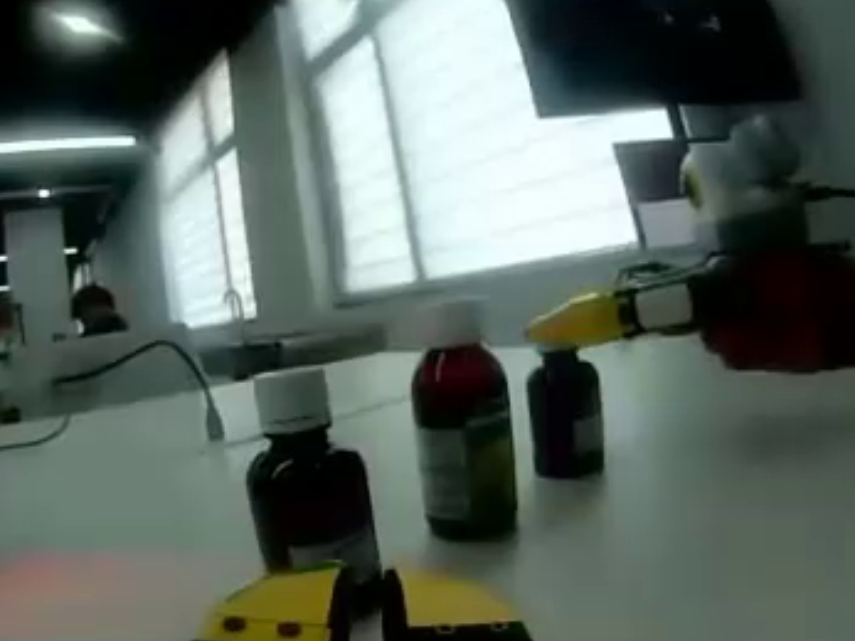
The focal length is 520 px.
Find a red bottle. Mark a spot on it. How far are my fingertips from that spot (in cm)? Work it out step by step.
Where the fingertips would meet: at (340, 549), depth ≈ 12.4 cm
Red bottle: at (464, 437), depth ≈ 23.3 cm
Forward = object depth − fingertip depth = 23.3 − 12.4 = 10.9 cm
Right of the fingertips ≈ 5.5 cm
Down from the fingertips ≈ -0.9 cm
Straight-line distance = √(forward² + right² + down²) = √(10.9² + 5.5² + (-0.9)²) = 12.2 cm
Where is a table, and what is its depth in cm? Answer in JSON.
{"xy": [50, 610], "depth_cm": 18.9}
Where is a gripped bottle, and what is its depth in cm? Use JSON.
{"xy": [565, 417], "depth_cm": 28.4}
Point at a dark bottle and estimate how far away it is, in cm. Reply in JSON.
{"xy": [311, 491], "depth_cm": 18.2}
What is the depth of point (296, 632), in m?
0.08
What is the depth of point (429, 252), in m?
1.87
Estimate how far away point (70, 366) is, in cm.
110.4
